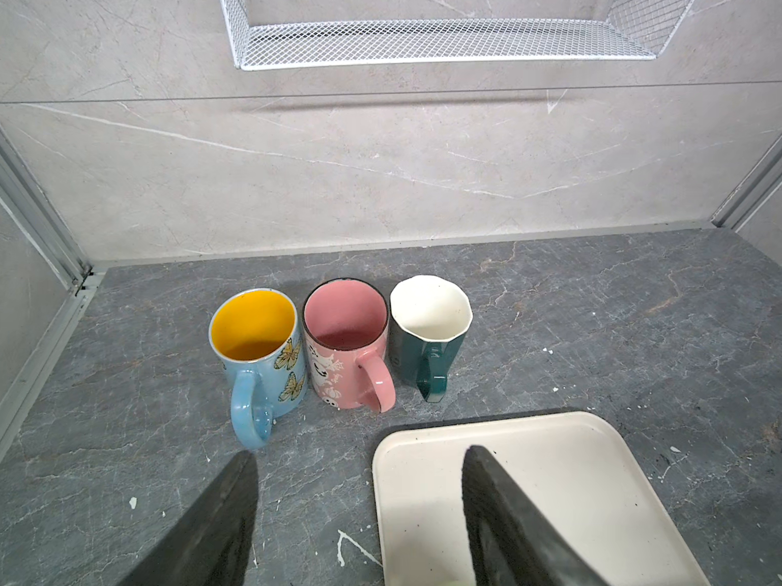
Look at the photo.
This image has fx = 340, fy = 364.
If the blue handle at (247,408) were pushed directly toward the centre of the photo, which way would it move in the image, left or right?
right
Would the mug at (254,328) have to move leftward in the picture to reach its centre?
no
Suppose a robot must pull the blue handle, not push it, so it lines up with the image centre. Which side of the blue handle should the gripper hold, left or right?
right
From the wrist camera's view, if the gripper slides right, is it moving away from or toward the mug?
away from
